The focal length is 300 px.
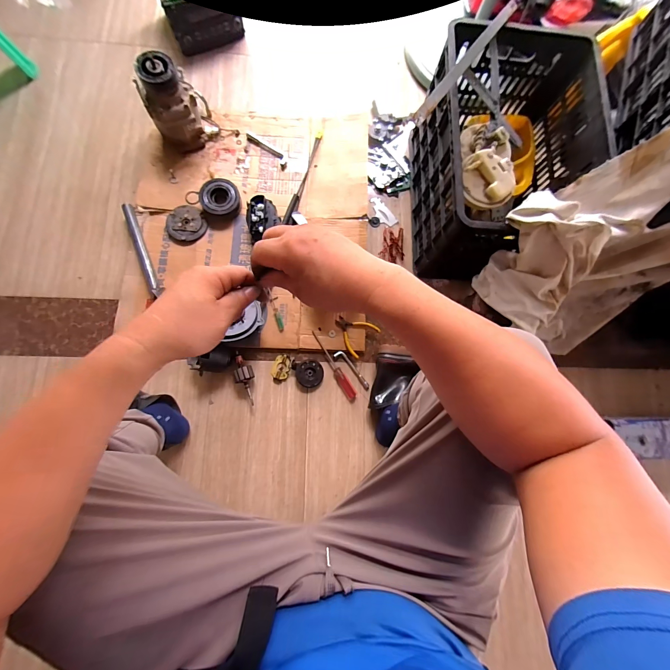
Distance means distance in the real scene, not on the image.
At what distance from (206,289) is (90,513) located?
22.9 cm

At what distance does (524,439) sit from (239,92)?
1.191 meters

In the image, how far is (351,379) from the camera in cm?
77.0

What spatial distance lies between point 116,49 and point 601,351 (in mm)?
1760

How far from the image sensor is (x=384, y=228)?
871 mm

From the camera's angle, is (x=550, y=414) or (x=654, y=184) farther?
(x=654, y=184)

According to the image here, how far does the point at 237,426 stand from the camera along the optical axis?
0.730m

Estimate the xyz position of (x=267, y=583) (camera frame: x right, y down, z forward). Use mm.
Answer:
(-74, 276, 330)

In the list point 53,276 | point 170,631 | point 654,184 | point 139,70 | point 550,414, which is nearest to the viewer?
point 550,414

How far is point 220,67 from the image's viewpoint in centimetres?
96.5

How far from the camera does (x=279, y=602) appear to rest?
0.320 m

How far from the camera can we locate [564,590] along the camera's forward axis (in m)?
0.186

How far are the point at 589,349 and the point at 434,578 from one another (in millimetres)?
851

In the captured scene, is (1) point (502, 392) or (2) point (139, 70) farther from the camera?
(2) point (139, 70)

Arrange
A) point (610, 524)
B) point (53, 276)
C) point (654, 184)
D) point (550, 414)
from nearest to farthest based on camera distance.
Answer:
point (610, 524)
point (550, 414)
point (654, 184)
point (53, 276)

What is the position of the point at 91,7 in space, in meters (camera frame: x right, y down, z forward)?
(-0.850, -1.144, 1.041)

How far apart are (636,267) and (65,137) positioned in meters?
1.555

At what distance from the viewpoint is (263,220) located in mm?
766

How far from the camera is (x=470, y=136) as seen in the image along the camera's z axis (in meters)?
0.664

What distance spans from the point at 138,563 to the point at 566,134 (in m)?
1.132

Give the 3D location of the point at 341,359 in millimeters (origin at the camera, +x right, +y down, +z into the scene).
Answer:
(18, 64, 780)

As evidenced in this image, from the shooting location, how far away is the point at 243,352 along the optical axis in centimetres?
75.2

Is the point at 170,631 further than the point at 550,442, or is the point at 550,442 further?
the point at 170,631
